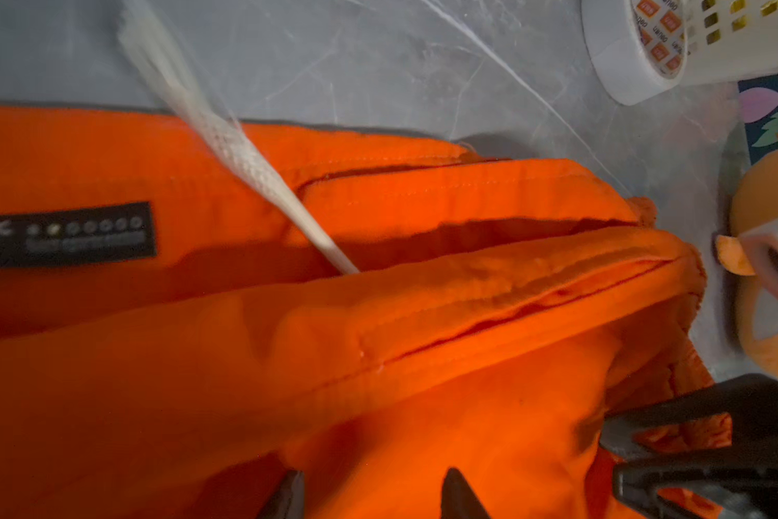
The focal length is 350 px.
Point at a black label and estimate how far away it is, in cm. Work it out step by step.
Position in the image: (47, 234)
Edges: (45, 212), (50, 267)
Apparent size = sqrt((50 - 45)**2 + (267 - 212)**2) = 55 px
Actual size ~ 1.3 cm
Distance from the camera = focal length * actual size / apparent size = 350 * 1.3 / 55 = 8.3 cm
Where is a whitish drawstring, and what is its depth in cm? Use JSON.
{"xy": [230, 137], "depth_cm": 9.7}
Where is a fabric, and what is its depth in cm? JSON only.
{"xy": [370, 477], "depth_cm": 10.9}
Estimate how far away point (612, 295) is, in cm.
13.9
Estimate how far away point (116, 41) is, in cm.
9.7
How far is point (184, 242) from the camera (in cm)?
9.8
